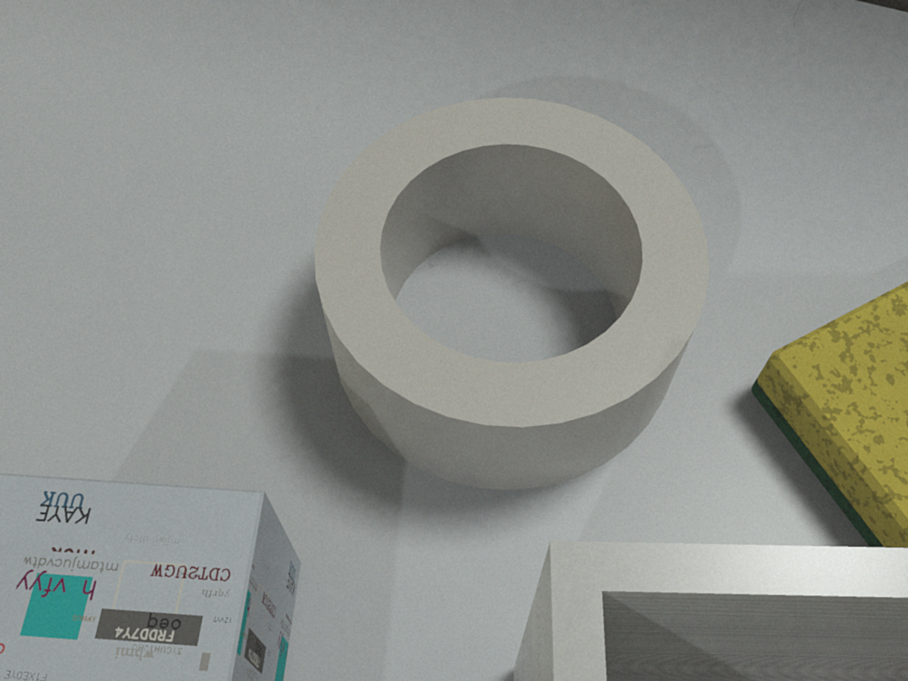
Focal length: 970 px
(1) Tell me: the spot at pixel (90, 63) or the spot at pixel (425, 331), which is nearer the camera?
Solution: the spot at pixel (425, 331)
(2) Tell me: the spot at pixel (30, 177) or the spot at pixel (341, 455), which is nearer the camera?
Solution: the spot at pixel (341, 455)
(3) please estimate depth for the spot at pixel (571, 325)
Solution: 322mm
(4) Say the depth of the spot at pixel (823, 290).
Solution: 329mm
